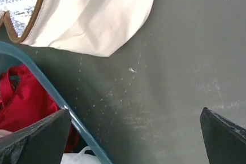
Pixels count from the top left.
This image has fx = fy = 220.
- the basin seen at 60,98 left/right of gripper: Left.
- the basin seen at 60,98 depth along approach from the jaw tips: 8.0cm.
